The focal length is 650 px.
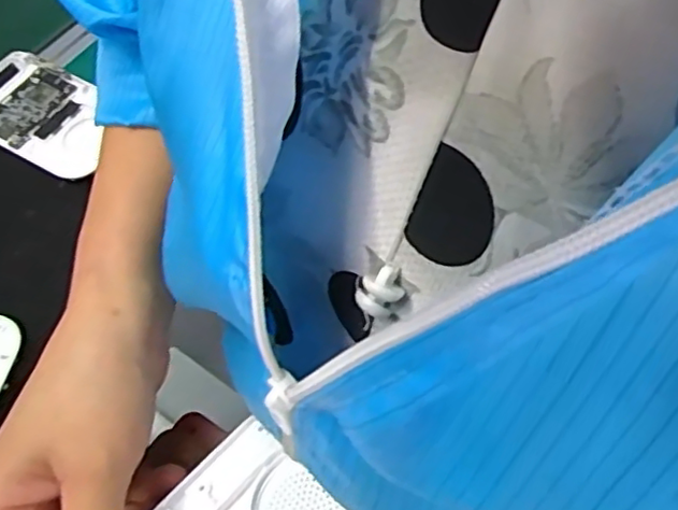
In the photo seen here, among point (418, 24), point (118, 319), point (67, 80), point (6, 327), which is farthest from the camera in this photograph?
point (67, 80)

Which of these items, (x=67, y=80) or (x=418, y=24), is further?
(x=67, y=80)

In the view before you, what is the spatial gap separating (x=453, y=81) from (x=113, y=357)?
22.4cm

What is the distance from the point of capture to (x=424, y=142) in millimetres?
162

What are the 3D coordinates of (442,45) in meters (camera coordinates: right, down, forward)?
(0.025, -0.050, 0.147)

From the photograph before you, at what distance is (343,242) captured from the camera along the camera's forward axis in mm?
202

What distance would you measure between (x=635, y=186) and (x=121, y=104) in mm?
310

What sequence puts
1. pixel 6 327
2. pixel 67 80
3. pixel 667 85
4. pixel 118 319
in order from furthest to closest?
pixel 67 80 → pixel 6 327 → pixel 118 319 → pixel 667 85

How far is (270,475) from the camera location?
34.8 cm

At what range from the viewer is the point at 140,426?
1.032ft

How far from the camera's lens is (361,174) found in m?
0.183

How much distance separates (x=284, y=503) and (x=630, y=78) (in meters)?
0.280

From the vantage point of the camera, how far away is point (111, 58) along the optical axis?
0.365 metres

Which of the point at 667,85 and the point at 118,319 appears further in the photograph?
the point at 118,319

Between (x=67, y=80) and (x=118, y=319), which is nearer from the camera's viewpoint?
(x=118, y=319)

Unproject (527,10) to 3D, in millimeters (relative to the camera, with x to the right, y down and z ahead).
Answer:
(41, -53, 131)

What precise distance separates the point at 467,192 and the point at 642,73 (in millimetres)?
51

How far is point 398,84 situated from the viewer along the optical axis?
0.160 meters

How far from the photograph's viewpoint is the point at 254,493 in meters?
0.344

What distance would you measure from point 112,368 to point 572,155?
9.41 inches

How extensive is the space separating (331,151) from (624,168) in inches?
3.26

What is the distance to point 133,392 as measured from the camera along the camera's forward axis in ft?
1.024

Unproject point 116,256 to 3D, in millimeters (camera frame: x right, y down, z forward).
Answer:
(-108, -2, 332)
